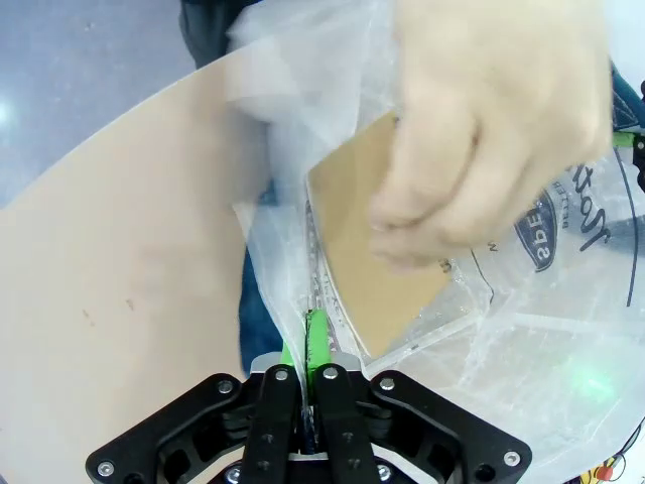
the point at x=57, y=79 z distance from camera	44.4 in
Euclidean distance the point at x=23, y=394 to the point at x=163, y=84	48.7 in
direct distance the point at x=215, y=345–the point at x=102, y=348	5.2 in
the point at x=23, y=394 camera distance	12.5 in
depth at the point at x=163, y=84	48.1 in
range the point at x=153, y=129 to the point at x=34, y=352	11.9 in
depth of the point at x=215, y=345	14.5 in
